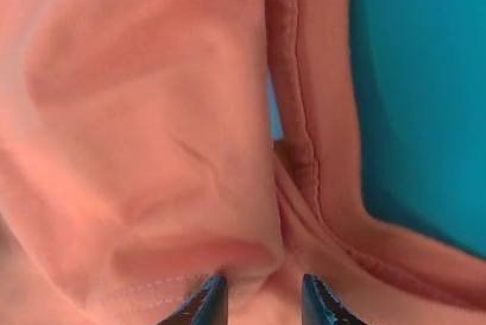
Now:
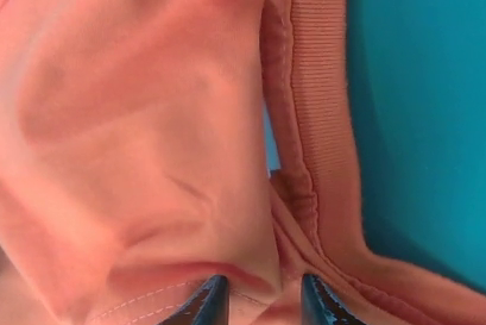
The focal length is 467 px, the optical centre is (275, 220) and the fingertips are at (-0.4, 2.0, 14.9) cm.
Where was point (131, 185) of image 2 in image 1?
[138, 150]
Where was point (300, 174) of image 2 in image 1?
[302, 142]
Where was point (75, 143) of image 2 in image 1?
[83, 108]
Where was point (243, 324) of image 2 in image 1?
[244, 300]
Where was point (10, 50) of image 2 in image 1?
[19, 16]
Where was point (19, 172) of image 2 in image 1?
[24, 141]
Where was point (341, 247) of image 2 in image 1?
[340, 213]
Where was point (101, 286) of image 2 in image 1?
[104, 265]
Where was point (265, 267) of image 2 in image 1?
[267, 237]
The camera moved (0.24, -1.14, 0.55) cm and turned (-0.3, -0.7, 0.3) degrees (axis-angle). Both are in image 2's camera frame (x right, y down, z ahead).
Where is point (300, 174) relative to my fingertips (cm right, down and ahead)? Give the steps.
In image 1: (302, 142)
Lens distortion: small
With the camera's turn undone = (302, 142) rotated by (0.3, 0.7, -0.3) degrees = (307, 139)
Disparity in y = 139 - 174 = -35 px
Pixels from centre = 139 - 220 = -81 px
Depth = (focal length × move down - pixels from centre × move ahead) / disparity = (467 × (-1.14) - (-81) × 0.55) / (-35) = (-532.38 - (-44.55)) / (-35) = -487.83 / (-35) = 13.9 cm
Right of the camera = (x - centre x) × depth / focal length = (300 - 275) × 13.9 / 467 = 0.7 cm
Down from the camera = (y - centre y) × depth / focal length = (174 - 220) × 13.9 / 467 = -1.4 cm
From the fingertips = (right, down, depth) - fingertips = (0.7, -1.4, 13.9) - (-0.4, 2.0, 14.9) = (1.1, -3.4, -1.0) cm
Between the fingers? no
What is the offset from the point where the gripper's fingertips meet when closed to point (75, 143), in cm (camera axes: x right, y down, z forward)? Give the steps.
In image 1: (83, 108)
Lens distortion: small
With the camera's turn undone = (83, 108) rotated by (0.3, 0.7, -0.3) degrees = (89, 107)
Disparity in y = 107 - 143 = -36 px
Pixels from centre = 107 - 220 = -113 px
Depth = (focal length × move down - pixels from centre × move ahead) / disparity = (467 × (-1.14) - (-113) × 0.55) / (-36) = (-532.38 - (-62.15)) / (-36) = -470.23 / (-36) = 13.1 cm
Right of the camera = (x - centre x) × depth / focal length = (75 - 275) × 13.1 / 467 = -5.6 cm
Down from the camera = (y - centre y) × depth / focal length = (143 - 220) × 13.1 / 467 = -2.2 cm
From the fingertips = (right, down, depth) - fingertips = (-5.6, -2.2, 13.1) - (-0.4, 2.0, 14.9) = (-5.2, -4.2, -1.8) cm
Between the fingers? no
